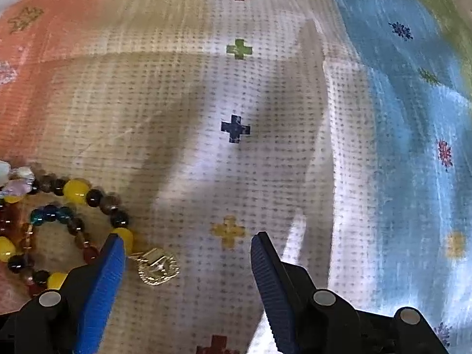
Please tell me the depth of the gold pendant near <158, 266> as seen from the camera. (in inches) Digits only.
5
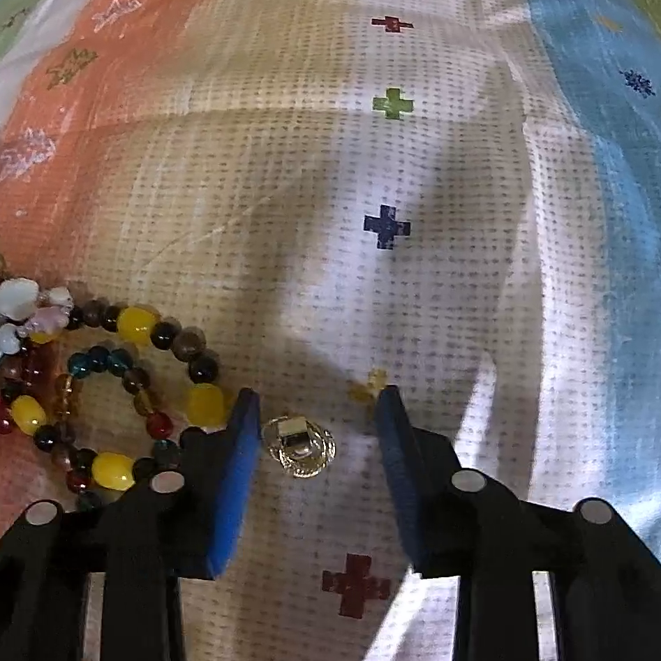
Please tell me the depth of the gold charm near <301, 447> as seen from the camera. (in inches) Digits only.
5
